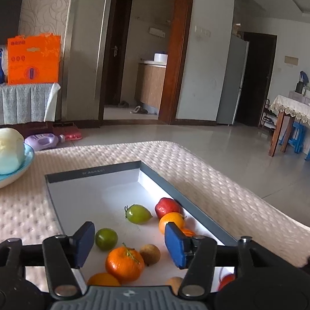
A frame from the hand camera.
Operator: The pointed green fruit seen at (137,213) is how far from the camera?
Robot: 28.3cm
Operator: Does the width of the pointed green fruit seen at (137,213) exceed 1.7cm?
Robot: yes
Operator: distance from camera to the small brown fruit seen at (150,253)?
Robot: 22.7cm
Operator: Calculate the distance from the red fruit seen at (167,205) to the stemmed tangerine seen at (124,263).
Robot: 12.1cm
